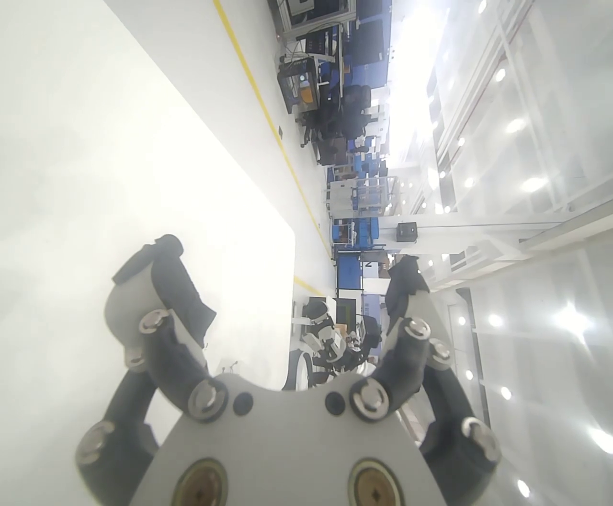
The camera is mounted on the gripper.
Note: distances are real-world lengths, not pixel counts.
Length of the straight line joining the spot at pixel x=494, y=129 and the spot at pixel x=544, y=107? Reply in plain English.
Just about 3.5 feet.

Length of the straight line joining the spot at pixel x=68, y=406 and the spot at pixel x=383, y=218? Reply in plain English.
Just about 20.1 feet.

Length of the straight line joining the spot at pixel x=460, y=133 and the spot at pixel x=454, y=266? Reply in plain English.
Just about 10.6 feet.

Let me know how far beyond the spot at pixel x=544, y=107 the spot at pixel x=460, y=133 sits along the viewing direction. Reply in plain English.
Roughly 5.9 feet.

